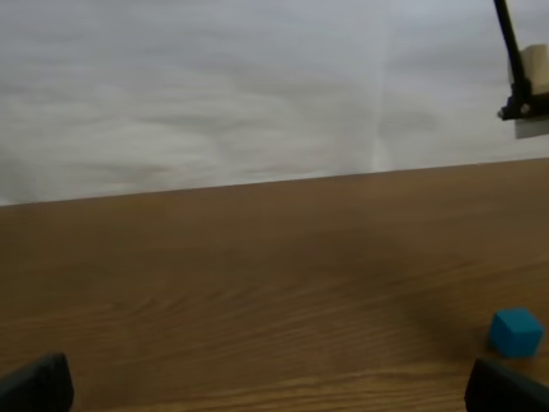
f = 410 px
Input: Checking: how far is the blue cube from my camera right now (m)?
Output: 0.313
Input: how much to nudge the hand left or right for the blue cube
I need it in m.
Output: 0.182 to the right
